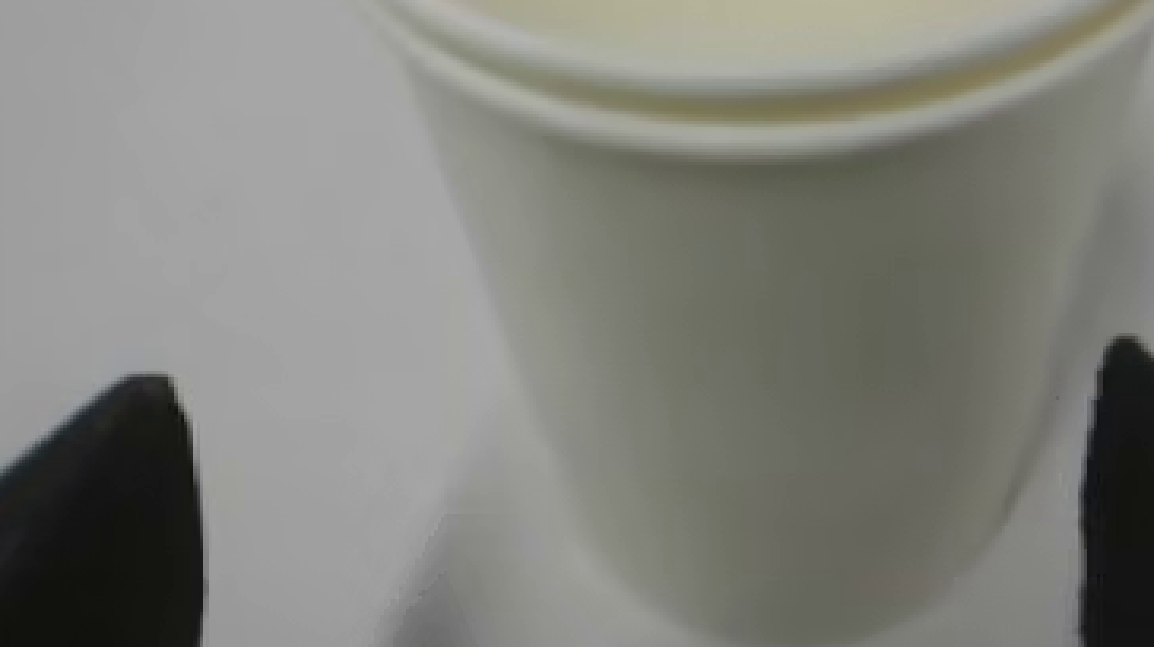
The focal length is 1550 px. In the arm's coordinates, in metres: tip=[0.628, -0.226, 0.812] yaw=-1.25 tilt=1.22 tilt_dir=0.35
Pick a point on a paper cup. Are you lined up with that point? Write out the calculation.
Paper cup: pixel (775, 112)
Spot straight below the gripper: (642, 462)
Error right in the image ≈ 0.011 m
Error up in the image ≈ 0.005 m
Image right, in the arm's axes = (cos(yaw), sin(yaw)) = (cos(-1.25), sin(-1.25)) = (0.315, -0.949)
Image up, in the arm's axes = (-sin(yaw), cos(yaw)) = (0.949, 0.315)
Move = error right * image right + error up * image up = 0.011 * (0.315, -0.949) + 0.005 * (0.949, 0.315) = (0.008, -0.009) m
Target = tip + move = (0.628, -0.226) + (0.008, -0.009) = (0.636, -0.235) m
Distance to move = sqrt(0.008^2 + (-0.009)^2) = 0.012 m
Lined up (within 0.02 m)? 0.012 < 0.02, so yes
